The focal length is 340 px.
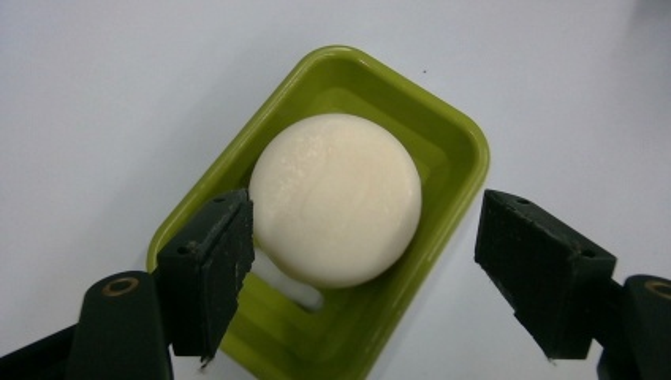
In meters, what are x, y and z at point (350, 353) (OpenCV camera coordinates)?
(0.005, 0.061, 0.127)

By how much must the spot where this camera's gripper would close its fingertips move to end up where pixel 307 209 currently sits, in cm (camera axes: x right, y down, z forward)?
(-1.9, -0.1, 0.9)

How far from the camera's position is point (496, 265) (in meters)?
0.09

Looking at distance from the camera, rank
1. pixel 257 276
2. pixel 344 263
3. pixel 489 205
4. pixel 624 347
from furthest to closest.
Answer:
pixel 257 276
pixel 344 263
pixel 489 205
pixel 624 347

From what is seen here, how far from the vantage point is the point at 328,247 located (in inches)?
4.77

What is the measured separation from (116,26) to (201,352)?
202mm

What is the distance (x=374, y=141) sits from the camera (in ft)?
0.42

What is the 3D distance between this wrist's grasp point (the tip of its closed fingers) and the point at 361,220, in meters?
0.01

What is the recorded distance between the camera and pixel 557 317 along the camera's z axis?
0.227 feet

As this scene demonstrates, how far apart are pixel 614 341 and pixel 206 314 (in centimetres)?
7.7

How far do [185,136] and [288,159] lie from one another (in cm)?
8.1

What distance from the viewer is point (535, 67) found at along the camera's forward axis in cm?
19.8

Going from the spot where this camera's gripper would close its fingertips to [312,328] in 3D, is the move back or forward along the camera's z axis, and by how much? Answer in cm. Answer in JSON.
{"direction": "forward", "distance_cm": 3.2}

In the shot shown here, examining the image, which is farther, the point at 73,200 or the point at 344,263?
the point at 73,200

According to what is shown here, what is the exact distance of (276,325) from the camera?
144 millimetres

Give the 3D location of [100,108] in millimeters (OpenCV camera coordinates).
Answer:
(-124, -43, 179)

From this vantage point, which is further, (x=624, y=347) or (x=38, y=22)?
(x=38, y=22)

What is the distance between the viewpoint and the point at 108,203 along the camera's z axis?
166 mm

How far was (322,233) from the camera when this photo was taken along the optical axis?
0.12 meters

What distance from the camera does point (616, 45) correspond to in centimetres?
20.3

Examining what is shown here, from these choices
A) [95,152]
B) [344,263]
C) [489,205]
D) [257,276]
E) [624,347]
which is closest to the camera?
[624,347]

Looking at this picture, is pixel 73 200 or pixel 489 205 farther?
pixel 73 200

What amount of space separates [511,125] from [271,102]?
13.1cm

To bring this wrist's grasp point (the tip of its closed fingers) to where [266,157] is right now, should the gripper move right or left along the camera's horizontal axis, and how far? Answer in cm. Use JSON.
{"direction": "left", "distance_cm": 3.5}

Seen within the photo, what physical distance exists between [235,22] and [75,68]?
0.294 feet

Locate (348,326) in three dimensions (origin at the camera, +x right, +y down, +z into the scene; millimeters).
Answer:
(5, 55, 139)

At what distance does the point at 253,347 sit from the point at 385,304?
0.05 m
